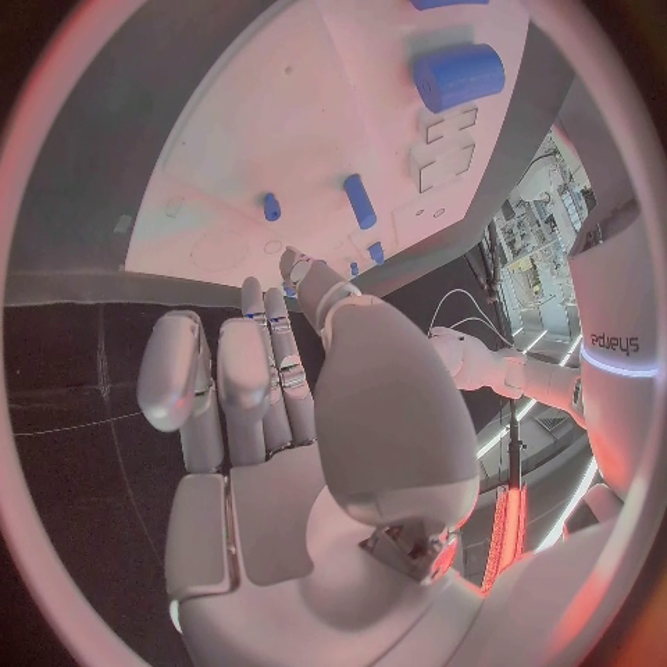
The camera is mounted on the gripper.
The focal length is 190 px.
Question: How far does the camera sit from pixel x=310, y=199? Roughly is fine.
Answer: Its depth is about 17 centimetres.

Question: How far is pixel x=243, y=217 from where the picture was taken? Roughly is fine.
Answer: That's 15 centimetres.

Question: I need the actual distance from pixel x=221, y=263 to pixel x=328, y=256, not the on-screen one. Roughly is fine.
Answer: 16 centimetres

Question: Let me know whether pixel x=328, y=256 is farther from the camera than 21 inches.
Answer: Nope

